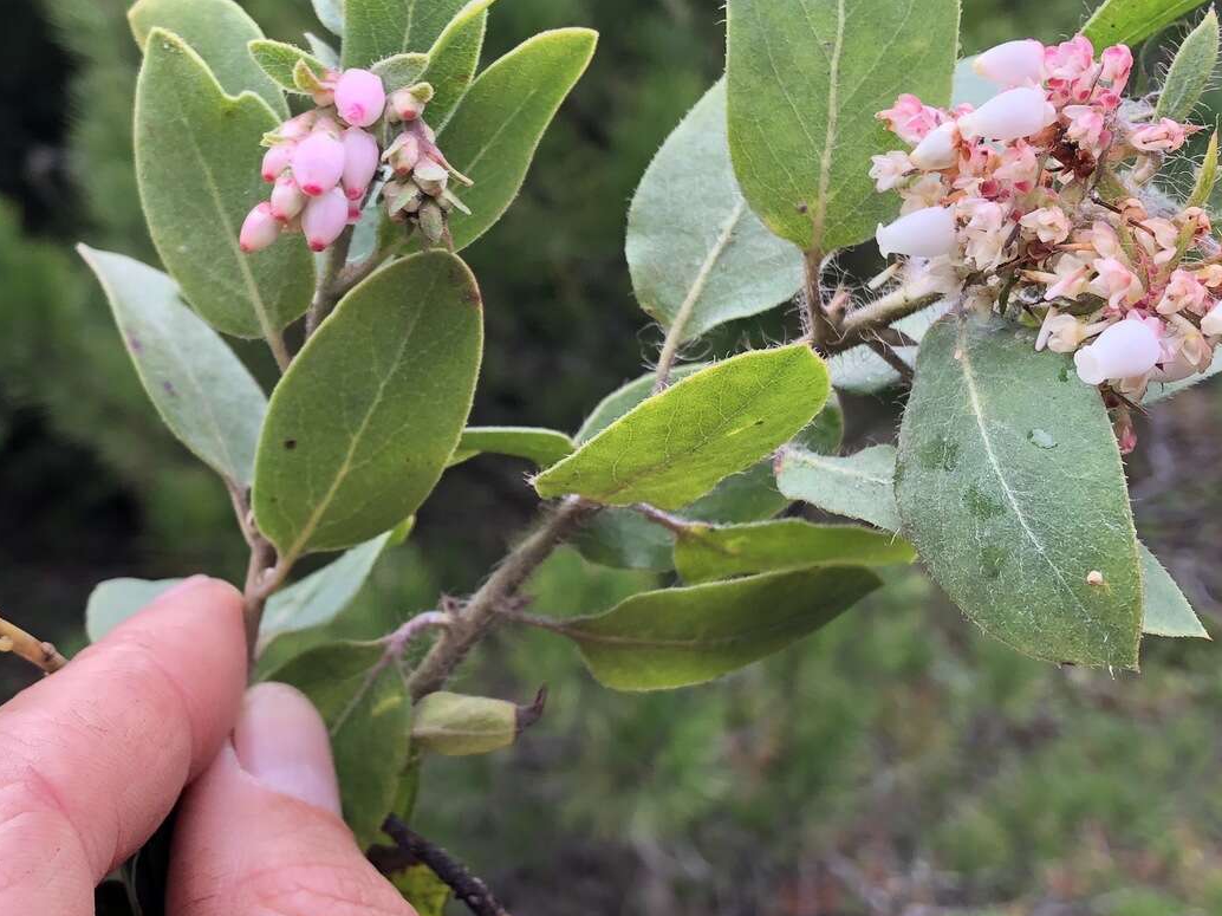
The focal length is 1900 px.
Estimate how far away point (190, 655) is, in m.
0.249
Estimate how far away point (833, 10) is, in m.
0.195
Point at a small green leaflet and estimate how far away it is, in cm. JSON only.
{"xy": [695, 431], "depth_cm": 19.6}
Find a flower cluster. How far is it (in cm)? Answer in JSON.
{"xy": [1076, 216], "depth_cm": 18.5}
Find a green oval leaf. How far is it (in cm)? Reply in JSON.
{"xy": [831, 23], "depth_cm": 19.5}
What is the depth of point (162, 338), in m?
0.265
